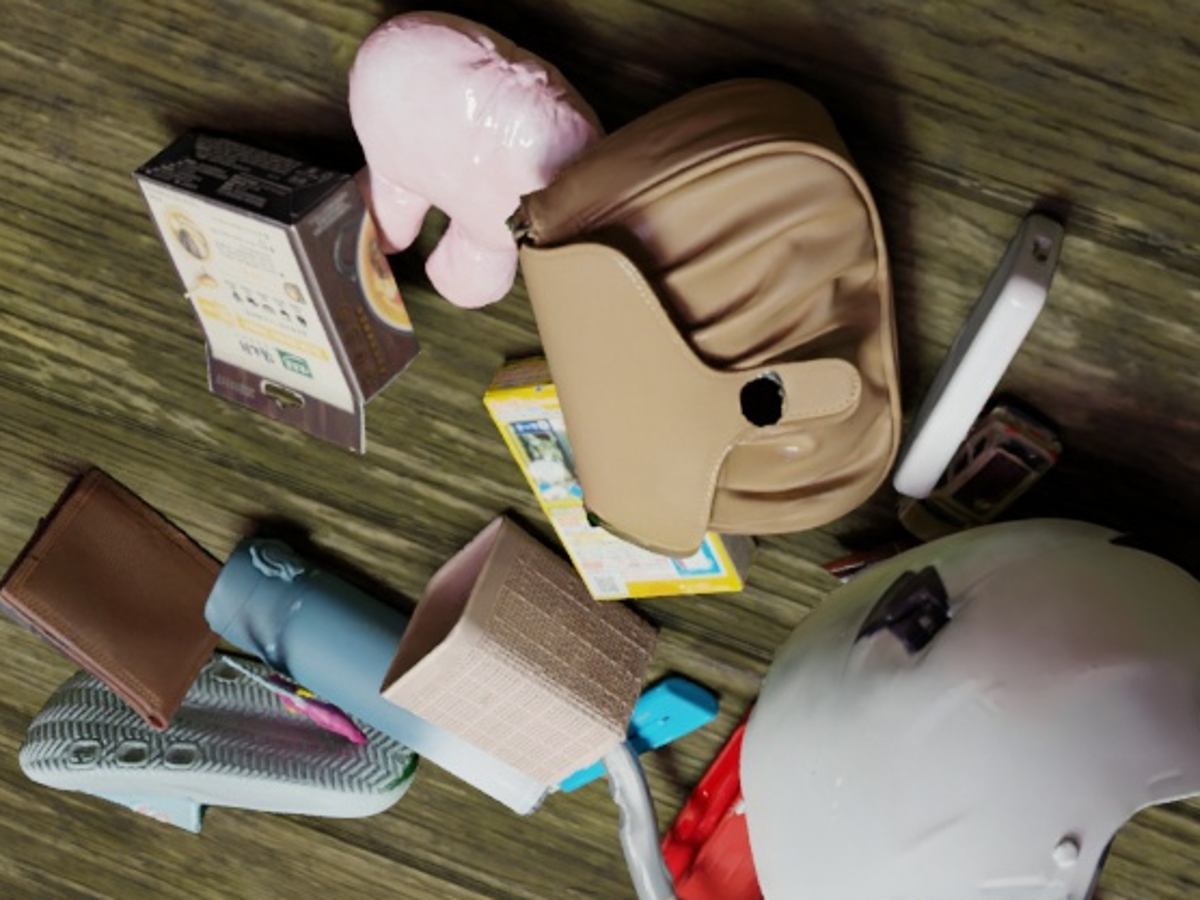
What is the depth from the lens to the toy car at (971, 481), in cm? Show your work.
Edges: (1041, 416), (917, 541)
Actual size parallel to the image plane ≈ 8.0 cm
Size in pixels = √((1041 − 917)² + (541 − 416)²) = 176 px
Focal length ≈ 1980 px
Distance from the camera = focal length × actual size / size in pixels = 1980 × 8.0 / 176 = 90.0 cm
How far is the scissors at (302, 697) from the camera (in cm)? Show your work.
Edges: (223, 654), (366, 742)
Actual size parallel to the image plane ≈ 9.4 cm
Size in pixels = √((366 − 223)² + (742 − 654)²) = 168 px
Distance from the camera = focal length × actual size / size in pixels = 1980 × 9.4 / 168 = 110.8 cm
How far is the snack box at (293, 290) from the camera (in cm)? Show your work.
Edges: (235, 137), (348, 450)
Actual size parallel to the image plane ≈ 15.4 cm
Size in pixels = √((348 − 235)² + (450 − 137)²) = 333 px
Distance from the camera = focal length × actual size / size in pixels = 1980 × 15.4 / 333 = 91.6 cm
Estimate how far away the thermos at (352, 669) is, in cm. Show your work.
Edges: (217, 576), (556, 783)
Actual size parallel to the image plane ≈ 22.3 cm
Size in pixels = √((556 − 217)² + (783 − 576)²) = 397 px
Distance from the camera = focal length × actual size / size in pixels = 1980 × 22.3 / 397 = 111.2 cm
